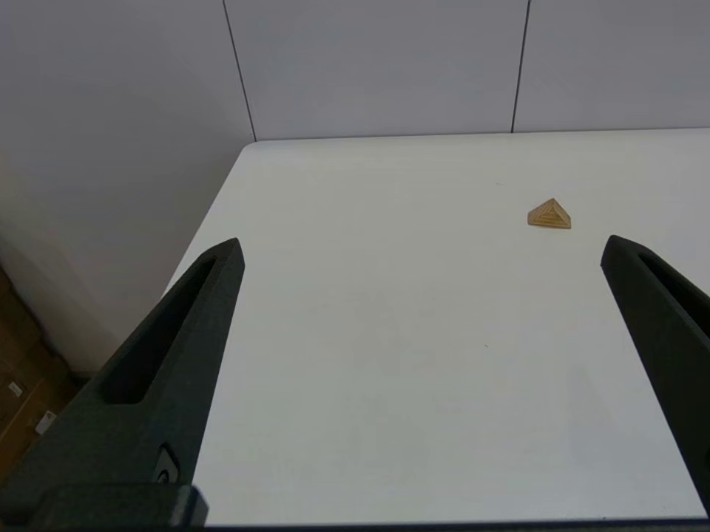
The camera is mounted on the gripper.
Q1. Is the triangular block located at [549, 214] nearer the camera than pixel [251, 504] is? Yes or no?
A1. No

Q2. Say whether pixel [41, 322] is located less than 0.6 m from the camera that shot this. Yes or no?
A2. No

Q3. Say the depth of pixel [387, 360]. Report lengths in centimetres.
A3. Roughly 40.1 cm

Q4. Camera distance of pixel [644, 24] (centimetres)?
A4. Roughly 59.4 cm

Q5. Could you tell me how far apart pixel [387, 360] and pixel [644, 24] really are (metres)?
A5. Roughly 0.565 m

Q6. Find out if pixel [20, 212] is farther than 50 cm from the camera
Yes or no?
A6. Yes

